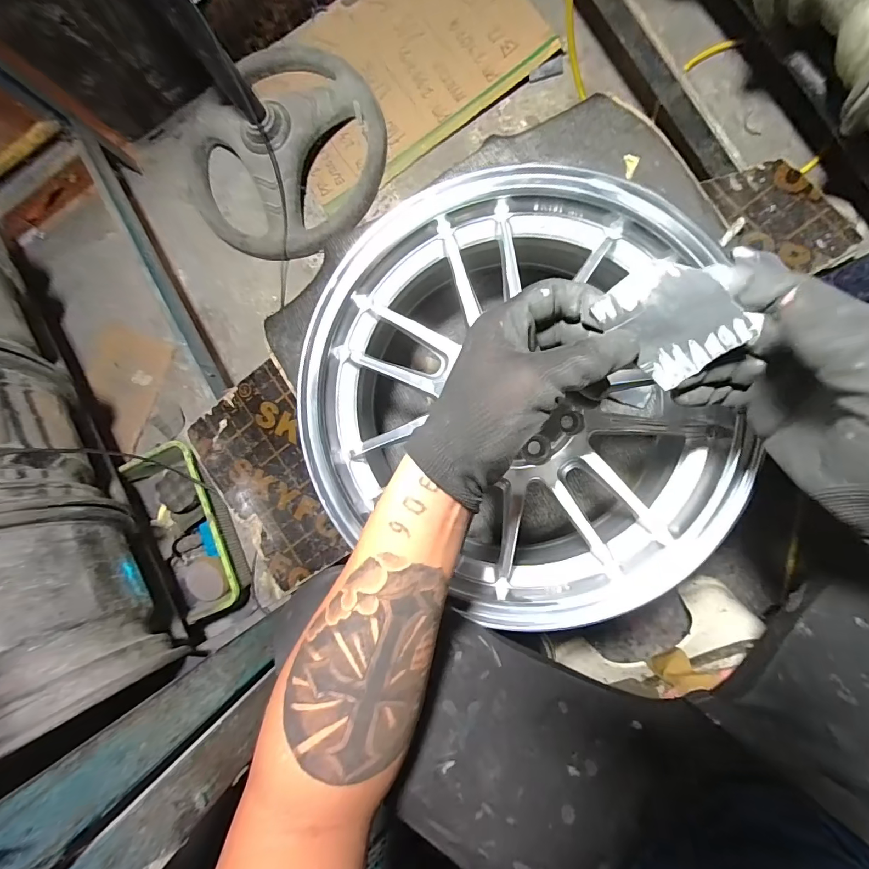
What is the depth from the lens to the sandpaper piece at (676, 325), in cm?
22.8
